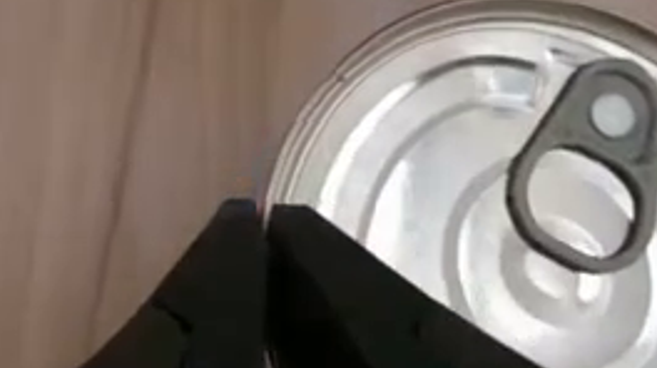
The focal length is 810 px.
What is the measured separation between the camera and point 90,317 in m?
0.103

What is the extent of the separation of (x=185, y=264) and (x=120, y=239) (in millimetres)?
25

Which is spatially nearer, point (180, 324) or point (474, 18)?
point (180, 324)

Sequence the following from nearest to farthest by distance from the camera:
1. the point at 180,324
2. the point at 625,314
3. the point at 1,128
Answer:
1. the point at 180,324
2. the point at 1,128
3. the point at 625,314

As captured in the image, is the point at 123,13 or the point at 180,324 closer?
the point at 180,324

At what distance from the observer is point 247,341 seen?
0.070 metres

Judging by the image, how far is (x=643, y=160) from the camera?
0.401 ft

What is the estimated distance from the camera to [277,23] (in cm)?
11.4

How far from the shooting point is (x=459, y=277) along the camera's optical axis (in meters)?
0.116

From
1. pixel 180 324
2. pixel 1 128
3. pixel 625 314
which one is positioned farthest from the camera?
pixel 625 314

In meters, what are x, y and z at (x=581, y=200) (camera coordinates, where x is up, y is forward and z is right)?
(-0.002, 0.121, 0.034)

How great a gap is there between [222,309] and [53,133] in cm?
4.2

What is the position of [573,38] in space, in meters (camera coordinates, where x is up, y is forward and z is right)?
(0.021, 0.121, 0.034)

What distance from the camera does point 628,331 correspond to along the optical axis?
0.122 m

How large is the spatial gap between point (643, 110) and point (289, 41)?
5.1 cm

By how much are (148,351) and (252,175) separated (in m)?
0.046

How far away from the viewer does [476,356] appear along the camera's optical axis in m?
0.070

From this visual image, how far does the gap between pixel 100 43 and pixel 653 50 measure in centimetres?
7.9

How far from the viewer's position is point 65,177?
0.338 ft

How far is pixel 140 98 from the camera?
107 millimetres

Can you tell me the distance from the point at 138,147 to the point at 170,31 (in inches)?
0.67

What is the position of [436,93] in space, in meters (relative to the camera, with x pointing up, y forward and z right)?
(0.013, 0.114, 0.014)
